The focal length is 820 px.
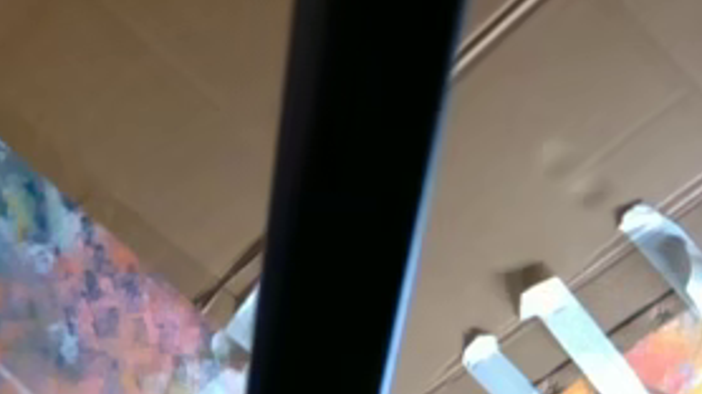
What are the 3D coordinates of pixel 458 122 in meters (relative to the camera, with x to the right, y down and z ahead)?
(0.118, -0.085, 0.987)

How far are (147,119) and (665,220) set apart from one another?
2.089ft

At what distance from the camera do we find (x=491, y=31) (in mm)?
945

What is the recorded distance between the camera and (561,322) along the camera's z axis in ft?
3.653

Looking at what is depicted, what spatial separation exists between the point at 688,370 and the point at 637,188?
0.307 meters

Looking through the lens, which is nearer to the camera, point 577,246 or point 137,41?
point 137,41

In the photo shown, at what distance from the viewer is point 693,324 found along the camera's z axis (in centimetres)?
115.7

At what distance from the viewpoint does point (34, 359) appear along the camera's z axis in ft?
3.686

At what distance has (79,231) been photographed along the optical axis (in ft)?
3.418

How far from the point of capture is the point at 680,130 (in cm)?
101.4

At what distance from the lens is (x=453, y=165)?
1008mm

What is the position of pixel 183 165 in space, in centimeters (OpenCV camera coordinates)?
(-20.7, -3.8, 98.8)

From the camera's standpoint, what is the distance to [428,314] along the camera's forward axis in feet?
3.591

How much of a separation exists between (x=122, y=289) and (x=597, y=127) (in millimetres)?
627

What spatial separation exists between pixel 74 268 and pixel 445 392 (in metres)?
0.535

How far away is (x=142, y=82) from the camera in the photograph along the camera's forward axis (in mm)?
942

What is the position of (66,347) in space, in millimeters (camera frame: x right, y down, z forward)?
(-405, 214, 1115)

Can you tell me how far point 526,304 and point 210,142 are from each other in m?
0.457

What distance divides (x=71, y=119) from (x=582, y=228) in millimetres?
635
